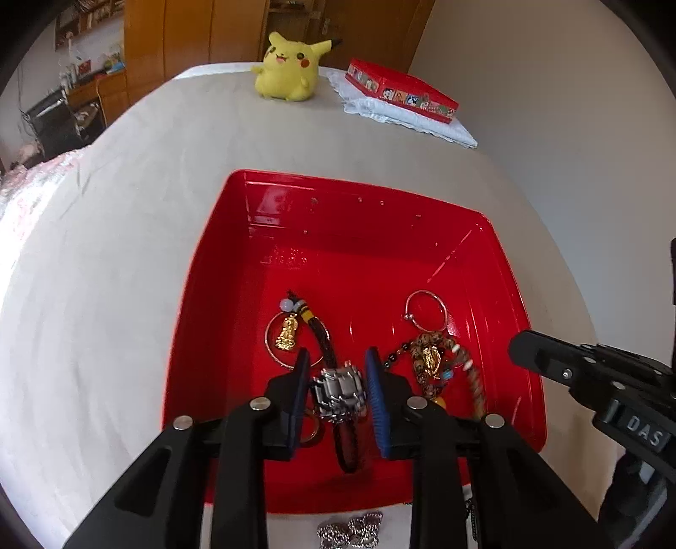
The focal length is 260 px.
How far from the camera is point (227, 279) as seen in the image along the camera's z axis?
198mm

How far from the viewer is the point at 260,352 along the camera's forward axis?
0.18 meters

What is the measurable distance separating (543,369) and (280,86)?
580 mm

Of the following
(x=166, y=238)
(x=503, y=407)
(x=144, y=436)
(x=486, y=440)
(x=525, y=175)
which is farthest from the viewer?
(x=525, y=175)

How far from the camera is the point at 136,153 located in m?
0.27

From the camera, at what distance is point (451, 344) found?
0.698 ft

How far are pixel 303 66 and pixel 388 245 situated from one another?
0.41 m

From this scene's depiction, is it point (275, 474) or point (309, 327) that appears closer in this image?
point (275, 474)

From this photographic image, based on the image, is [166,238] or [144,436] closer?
[144,436]

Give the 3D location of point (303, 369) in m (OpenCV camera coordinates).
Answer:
(-0.014, 0.034, 0.102)

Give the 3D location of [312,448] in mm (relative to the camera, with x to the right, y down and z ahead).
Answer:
(-18, 114, 157)

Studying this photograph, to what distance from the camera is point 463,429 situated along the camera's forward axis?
0.220 ft

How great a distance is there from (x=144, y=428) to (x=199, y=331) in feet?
0.31

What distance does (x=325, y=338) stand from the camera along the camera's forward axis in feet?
0.63

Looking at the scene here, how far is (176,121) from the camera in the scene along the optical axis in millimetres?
330

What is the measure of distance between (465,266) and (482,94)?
1527mm

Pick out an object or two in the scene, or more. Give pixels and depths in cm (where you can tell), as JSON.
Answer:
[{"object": "thin silver bangle", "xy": [427, 310]}, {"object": "dark cord", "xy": [323, 341]}, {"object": "yellow plush toy", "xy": [289, 67], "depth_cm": 35.2}, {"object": "gold charm", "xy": [431, 363], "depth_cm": 20.3}, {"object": "folded white cloth", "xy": [422, 123], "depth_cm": 47.1}, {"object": "small silver chain", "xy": [350, 532]}]

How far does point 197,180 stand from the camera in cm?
26.0
